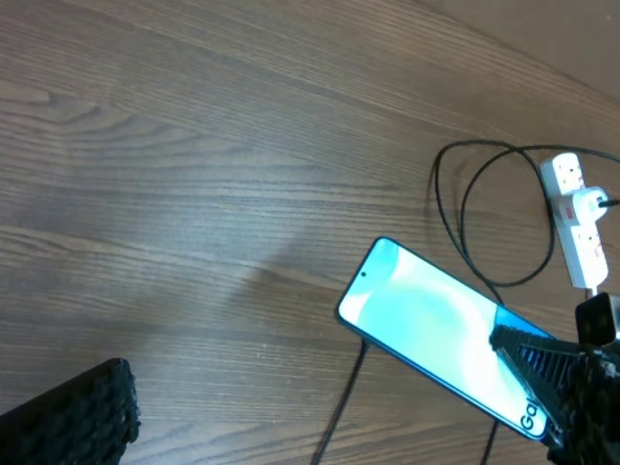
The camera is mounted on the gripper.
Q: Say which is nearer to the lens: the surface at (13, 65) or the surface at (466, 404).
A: The surface at (13, 65)
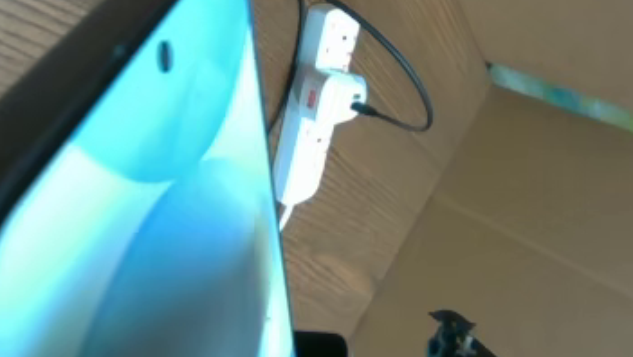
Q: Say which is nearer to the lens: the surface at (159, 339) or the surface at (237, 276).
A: The surface at (159, 339)
